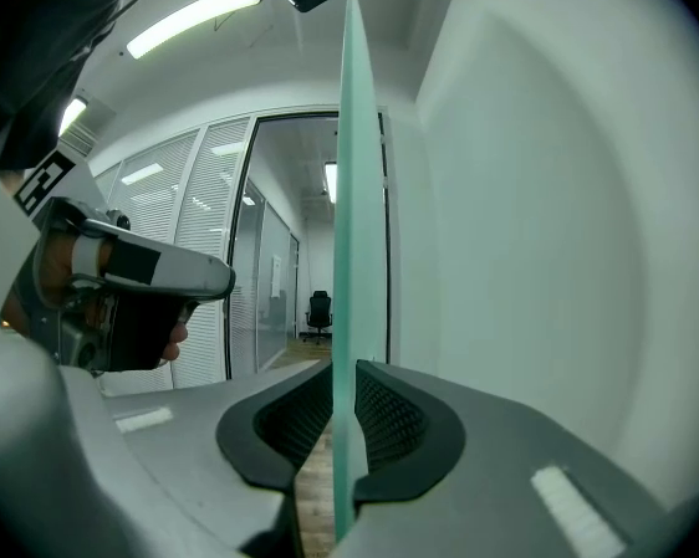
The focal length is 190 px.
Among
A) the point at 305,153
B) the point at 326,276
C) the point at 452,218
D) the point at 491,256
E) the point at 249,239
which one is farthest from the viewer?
the point at 326,276

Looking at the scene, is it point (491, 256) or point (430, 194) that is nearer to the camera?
point (491, 256)

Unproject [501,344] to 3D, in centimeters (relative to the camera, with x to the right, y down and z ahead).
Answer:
(45.6, 20.3, 46.1)

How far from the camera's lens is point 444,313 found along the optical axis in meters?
0.781

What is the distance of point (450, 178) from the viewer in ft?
2.327

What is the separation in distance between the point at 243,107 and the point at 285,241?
90.85 inches

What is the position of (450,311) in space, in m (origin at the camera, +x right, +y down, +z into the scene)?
(0.429, 0.140, 0.738)

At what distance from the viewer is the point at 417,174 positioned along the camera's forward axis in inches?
34.84

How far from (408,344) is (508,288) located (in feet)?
1.589

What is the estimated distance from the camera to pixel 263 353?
2183mm

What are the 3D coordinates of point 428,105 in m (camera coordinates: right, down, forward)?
(0.463, -1.007, 0.793)

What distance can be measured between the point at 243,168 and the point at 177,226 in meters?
0.547

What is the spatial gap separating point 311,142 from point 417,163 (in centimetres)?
258.2

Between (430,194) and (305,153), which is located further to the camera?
(305,153)

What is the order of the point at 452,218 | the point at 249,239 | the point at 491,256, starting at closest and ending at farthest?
the point at 491,256
the point at 452,218
the point at 249,239

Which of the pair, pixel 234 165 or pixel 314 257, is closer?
pixel 234 165

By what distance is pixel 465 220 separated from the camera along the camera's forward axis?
2.100 ft

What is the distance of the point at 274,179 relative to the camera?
7.811 feet

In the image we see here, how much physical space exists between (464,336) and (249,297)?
6.424ft

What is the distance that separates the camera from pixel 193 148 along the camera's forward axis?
35.99 inches

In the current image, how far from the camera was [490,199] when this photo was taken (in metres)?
0.498

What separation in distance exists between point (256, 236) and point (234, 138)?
1.216 meters

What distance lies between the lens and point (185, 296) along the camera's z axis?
3.71 inches
